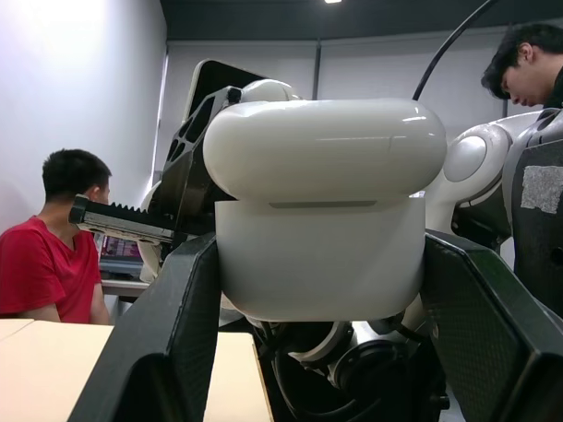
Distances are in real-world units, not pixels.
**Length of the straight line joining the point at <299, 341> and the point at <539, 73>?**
About 114.7 centimetres.

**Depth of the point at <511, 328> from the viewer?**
About 6.1 centimetres.

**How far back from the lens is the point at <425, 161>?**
About 7.6 centimetres.

